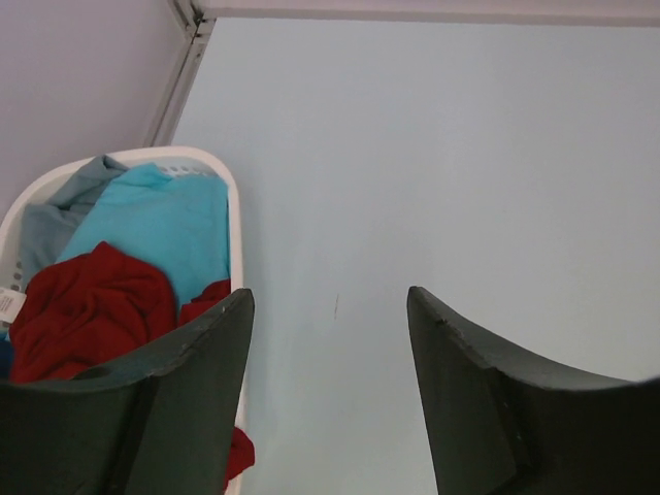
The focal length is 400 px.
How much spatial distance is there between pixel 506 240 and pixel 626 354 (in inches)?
5.72

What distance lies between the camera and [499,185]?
1.388 feet

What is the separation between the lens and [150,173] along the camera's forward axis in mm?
391

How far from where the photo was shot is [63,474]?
5.0 centimetres

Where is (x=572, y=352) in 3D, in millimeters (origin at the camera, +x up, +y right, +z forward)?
(-96, 220, 357)

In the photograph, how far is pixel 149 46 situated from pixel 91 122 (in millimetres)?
149

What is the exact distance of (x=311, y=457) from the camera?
0.356m

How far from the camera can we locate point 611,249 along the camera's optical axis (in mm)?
383

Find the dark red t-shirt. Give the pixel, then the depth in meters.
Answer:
(88, 310), 0.333 meters

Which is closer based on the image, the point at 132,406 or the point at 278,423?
the point at 132,406

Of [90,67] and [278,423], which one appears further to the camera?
[90,67]

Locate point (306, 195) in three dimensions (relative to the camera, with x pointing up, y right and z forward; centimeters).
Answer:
(5.9, -3.1, 45.0)

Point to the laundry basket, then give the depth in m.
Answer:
(234, 228), 0.347 m

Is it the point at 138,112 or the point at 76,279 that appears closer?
the point at 76,279

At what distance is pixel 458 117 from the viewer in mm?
459

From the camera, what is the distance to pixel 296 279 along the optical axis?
417 mm

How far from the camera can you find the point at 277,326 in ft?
1.318

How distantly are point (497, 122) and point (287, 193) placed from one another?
0.254m

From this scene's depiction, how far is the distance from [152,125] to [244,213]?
0.724 ft
